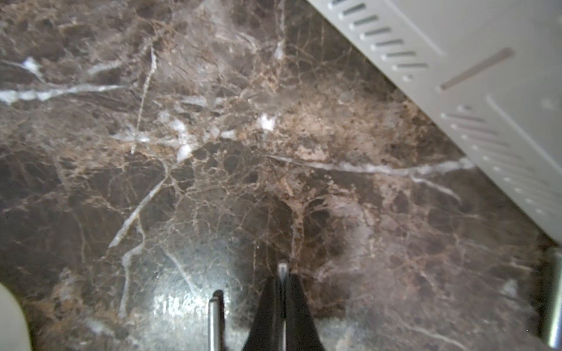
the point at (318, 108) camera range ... 9.7 cm.
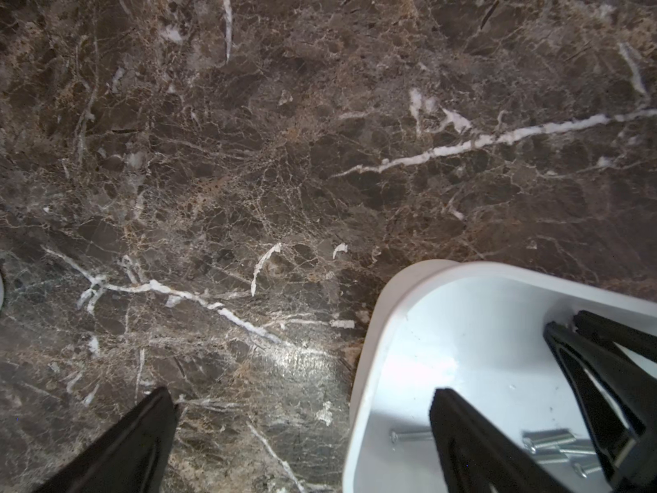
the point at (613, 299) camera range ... 13.4 cm.
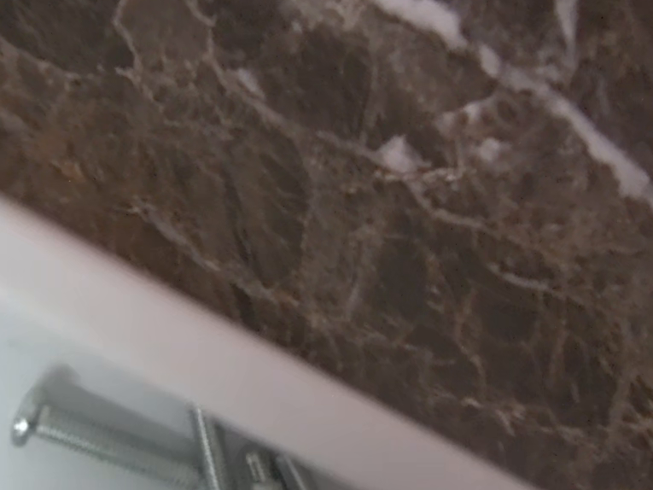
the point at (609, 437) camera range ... 13.5 cm.
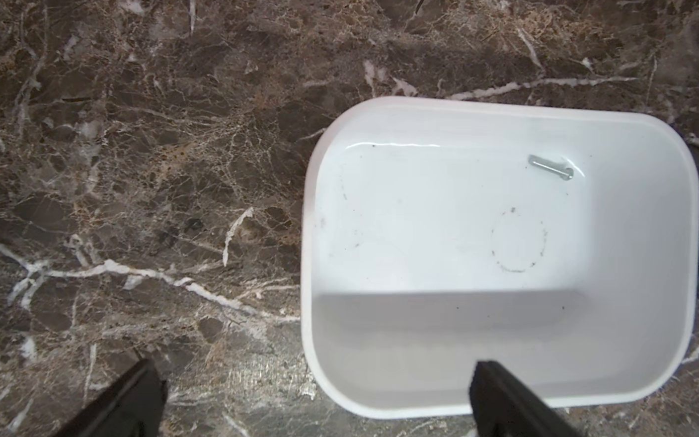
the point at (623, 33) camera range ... 28.3 cm.
